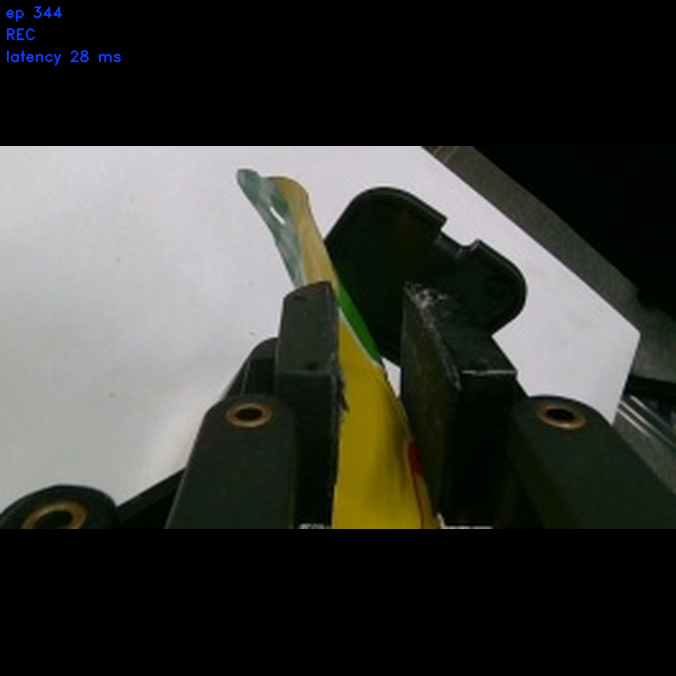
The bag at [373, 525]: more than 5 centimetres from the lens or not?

Yep

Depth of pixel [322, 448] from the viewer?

8.0 centimetres

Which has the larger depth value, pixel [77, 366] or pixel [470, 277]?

Pixel [77, 366]

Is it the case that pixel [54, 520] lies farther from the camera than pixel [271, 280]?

Nope

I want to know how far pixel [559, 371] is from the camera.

40.9 centimetres

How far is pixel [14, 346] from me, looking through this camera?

26.5 centimetres

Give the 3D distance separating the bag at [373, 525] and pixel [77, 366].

23.1 centimetres

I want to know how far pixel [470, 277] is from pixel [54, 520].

16.4 centimetres

